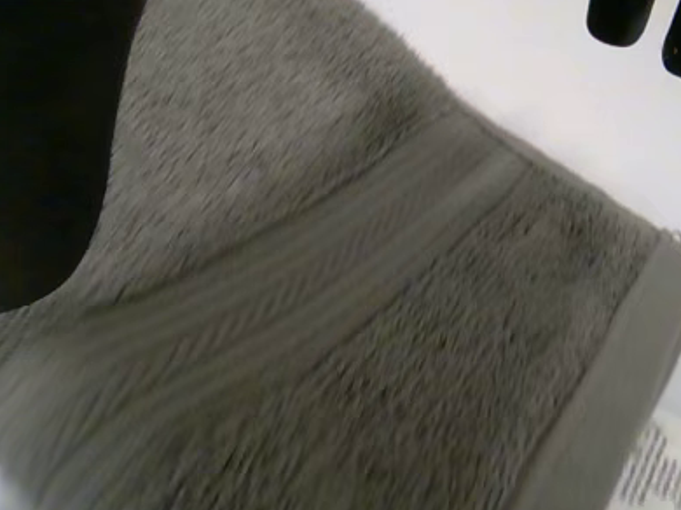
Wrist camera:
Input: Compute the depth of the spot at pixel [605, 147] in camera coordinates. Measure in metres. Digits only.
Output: 0.28
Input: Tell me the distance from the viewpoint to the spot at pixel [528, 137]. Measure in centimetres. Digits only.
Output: 27
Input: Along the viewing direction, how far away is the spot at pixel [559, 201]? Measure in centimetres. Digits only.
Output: 25
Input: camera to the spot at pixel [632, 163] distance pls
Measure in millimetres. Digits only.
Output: 285
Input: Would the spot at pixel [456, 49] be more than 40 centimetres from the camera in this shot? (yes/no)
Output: no
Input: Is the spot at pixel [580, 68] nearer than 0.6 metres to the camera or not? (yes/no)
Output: yes
